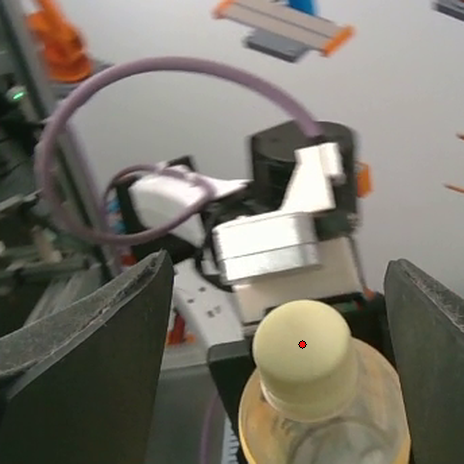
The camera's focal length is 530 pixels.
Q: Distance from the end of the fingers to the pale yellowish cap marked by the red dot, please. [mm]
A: Around 23 mm
